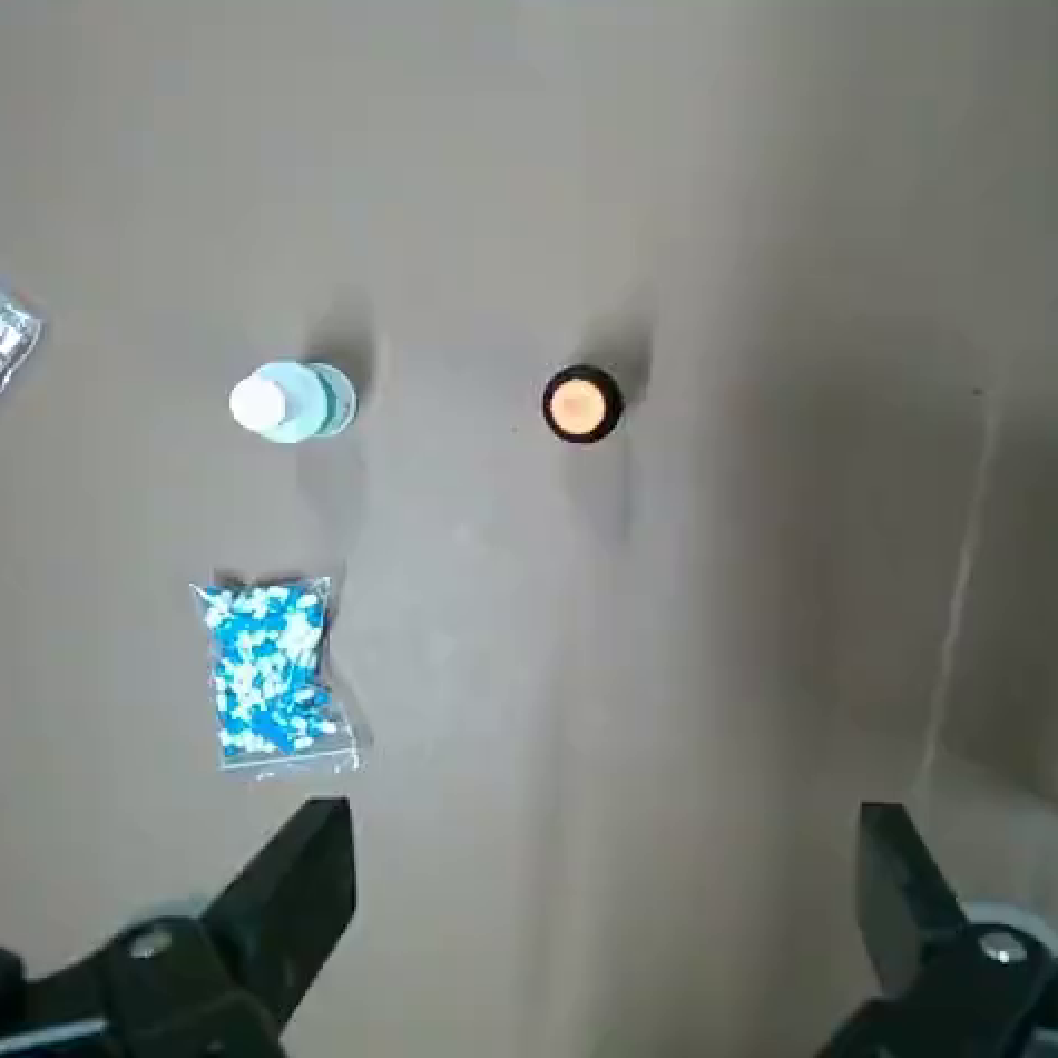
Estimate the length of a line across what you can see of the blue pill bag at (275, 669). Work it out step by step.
Actual size ~ 12.9 cm
Edge pixels: (263, 585), (291, 768)
Size in the image = sqrt((291 - 263)**2 + (768 - 585)**2) = 185 px
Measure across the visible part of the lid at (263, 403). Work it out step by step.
Actual size ~ 2.8 cm
Edge pixels: (230, 403), (286, 403)
Size in the image = 286 - 230 = 56 px
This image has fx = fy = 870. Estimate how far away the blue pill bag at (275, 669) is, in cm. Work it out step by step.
Depth = focal length * actual size / size in the image = 870 * 12.9 / 185 = 60.7 cm
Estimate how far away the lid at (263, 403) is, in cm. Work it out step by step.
Depth = focal length * actual size / size in the image = 870 * 2.8 / 56 = 43.5 cm
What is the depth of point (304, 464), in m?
0.556
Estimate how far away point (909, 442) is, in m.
0.564
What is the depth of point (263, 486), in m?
0.557
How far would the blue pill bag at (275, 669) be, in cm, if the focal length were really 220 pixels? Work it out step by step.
Depth = focal length * actual size / size in the image = 220 * 12.9 / 185 = 15.3 cm
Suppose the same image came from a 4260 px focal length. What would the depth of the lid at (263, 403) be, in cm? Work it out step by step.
Depth = focal length * actual size / size in the image = 4260 * 2.8 / 56 = 213.0 cm
